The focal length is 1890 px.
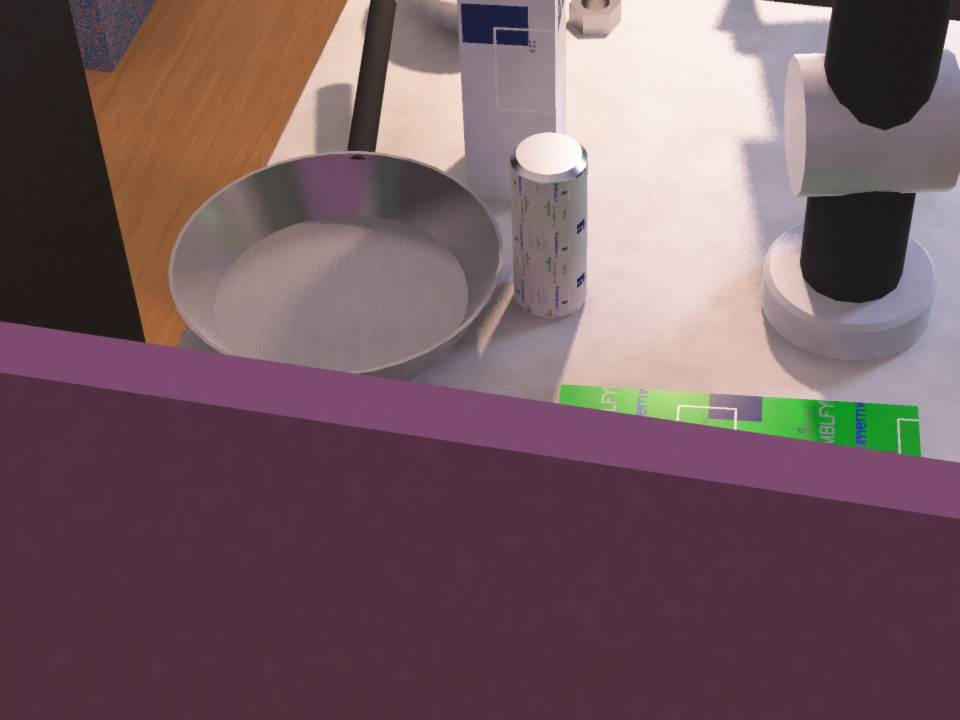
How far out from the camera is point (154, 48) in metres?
3.05

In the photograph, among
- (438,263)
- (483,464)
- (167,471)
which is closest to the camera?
(483,464)

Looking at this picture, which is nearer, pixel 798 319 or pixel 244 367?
pixel 244 367

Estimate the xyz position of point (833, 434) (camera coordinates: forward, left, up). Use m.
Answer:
(1.249, -0.234, -0.049)

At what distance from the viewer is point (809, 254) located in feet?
4.31

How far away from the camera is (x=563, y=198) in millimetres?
1281

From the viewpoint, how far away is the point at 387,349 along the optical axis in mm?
1342

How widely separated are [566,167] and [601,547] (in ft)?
2.48

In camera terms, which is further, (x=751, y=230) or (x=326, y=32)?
(x=326, y=32)

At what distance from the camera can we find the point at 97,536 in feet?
1.95

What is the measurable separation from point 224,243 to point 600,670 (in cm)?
87.4

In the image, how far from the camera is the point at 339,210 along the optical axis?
144.5 centimetres

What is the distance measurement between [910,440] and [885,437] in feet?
0.05

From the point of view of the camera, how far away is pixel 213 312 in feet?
4.51

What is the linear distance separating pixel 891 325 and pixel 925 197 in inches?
7.23

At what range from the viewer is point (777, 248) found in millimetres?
1356

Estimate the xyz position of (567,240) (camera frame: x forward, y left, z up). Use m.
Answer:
(1.309, -0.061, 0.083)
